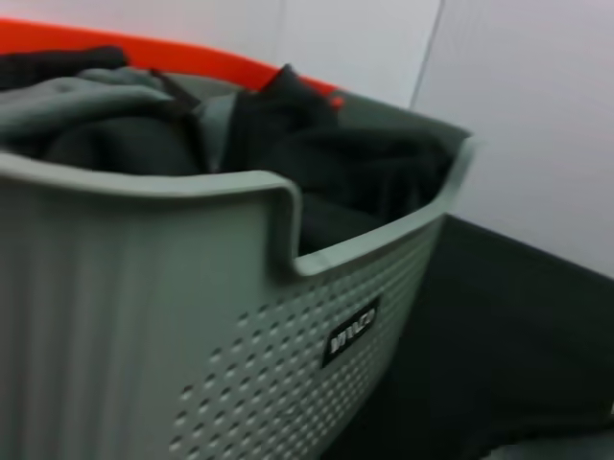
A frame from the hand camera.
What's the range from the camera to point <549, 193>? (in centimetres) Digits only.
87.2
Could you estimate how far point <239, 400> is from the camera? (in centimetres) Digits only.
21.0
Point <481, 85> vs point <343, 195>: is the first one nearer the camera?
no
Give me the range from the camera to point <140, 270>. (in centimetres) Digits only.
14.5
depth of point <535, 182>
(in centimetres) Digits only.
87.7
How far is point <343, 195> to point <140, 270>? (in centimetres) Digits only.
19.4
What depth does the camera see point <548, 144> at? (in centimetres) Digits only.
85.8
Q: distance between point <239, 400> and point <535, 182>? (in centimetres) Digits only.
77.6
